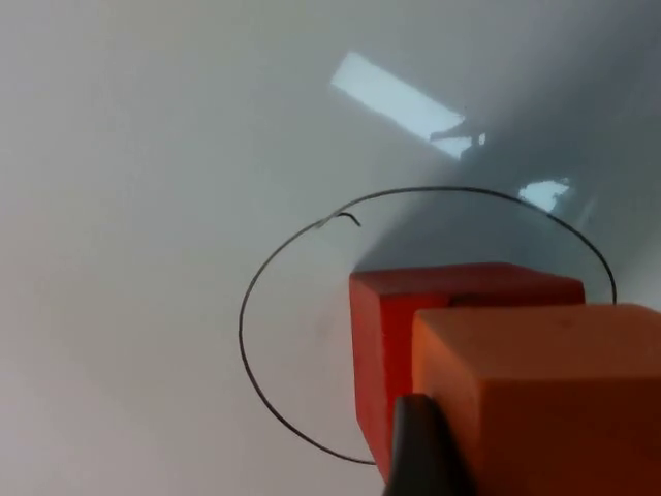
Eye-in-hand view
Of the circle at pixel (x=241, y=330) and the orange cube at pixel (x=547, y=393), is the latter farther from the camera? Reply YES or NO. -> NO
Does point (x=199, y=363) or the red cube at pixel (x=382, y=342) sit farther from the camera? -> point (x=199, y=363)
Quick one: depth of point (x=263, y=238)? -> 20.0cm, roughly.
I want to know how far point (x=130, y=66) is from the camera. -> Roughly 19.3cm from the viewpoint.
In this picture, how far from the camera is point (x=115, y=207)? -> The camera is 19.6cm from point (x=115, y=207).
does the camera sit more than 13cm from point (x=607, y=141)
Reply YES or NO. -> YES
